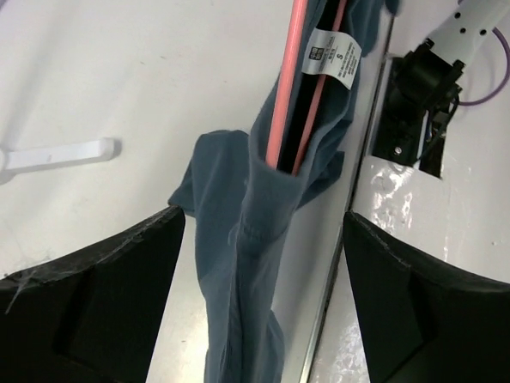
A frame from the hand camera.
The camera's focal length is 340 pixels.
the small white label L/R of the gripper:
right
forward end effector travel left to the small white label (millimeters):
74
